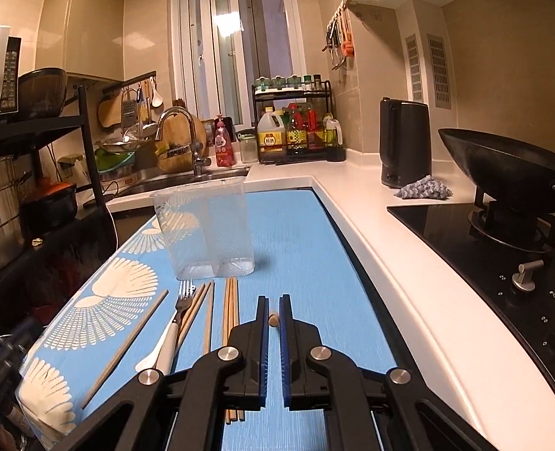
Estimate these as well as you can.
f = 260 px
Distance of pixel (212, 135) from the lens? 133.8cm.
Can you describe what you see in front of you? I see a kitchen where a blue patterned surface holds chopsticks, a fork and a clear plastic container, with a sink behind it and a white counter with a stove on the right.
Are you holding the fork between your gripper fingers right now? No, it's on the table.
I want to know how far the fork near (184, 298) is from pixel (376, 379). 34.6cm.
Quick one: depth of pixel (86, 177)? 110.6cm.
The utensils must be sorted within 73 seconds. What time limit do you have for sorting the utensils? 73 seconds.
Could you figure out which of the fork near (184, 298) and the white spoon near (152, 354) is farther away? The fork.
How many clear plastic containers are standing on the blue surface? One.
